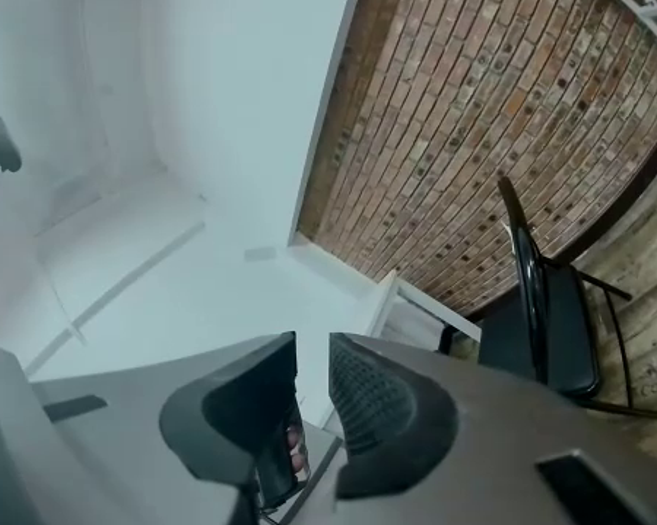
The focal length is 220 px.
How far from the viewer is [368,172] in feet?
3.380

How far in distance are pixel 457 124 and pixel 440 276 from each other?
84.6 centimetres

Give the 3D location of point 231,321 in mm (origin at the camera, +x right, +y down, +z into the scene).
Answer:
(-575, 370, 1252)

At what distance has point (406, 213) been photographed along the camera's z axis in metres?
1.088

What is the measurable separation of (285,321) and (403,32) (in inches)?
60.82

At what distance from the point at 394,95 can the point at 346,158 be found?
39.0 cm

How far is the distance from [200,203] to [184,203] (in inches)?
5.67

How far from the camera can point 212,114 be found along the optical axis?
103.6cm

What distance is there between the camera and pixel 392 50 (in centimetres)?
59.1

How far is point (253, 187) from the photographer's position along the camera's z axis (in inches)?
51.64

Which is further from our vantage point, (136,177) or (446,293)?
(136,177)

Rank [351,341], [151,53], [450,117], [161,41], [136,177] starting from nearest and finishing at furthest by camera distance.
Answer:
[351,341] < [450,117] < [161,41] < [151,53] < [136,177]

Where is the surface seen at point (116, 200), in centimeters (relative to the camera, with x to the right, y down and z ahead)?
(-189.8, -48.0, 140.5)

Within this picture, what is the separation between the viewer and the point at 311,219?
57.85 inches

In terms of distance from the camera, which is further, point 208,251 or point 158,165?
point 158,165

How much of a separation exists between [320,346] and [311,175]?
1.017 metres

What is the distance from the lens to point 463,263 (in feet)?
3.648

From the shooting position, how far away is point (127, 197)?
1.455 meters

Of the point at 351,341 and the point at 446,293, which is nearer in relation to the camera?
the point at 351,341

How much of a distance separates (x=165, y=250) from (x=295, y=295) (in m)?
0.999

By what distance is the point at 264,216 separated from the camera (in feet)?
4.768

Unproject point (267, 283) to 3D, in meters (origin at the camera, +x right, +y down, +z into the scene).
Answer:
(-0.399, 0.147, 1.432)

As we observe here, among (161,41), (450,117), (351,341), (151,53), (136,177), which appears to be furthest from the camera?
(136,177)
